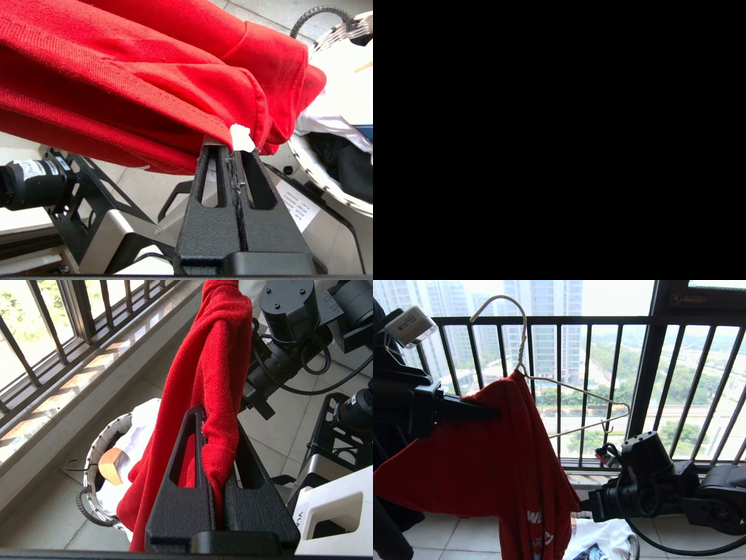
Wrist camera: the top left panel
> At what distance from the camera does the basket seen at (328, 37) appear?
about 46.3 centimetres
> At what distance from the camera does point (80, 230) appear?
about 46.9 centimetres
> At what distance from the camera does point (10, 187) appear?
about 42.7 centimetres
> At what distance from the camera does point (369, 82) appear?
about 40.8 centimetres
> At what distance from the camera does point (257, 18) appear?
about 90.4 centimetres
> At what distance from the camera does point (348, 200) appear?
about 40.6 centimetres
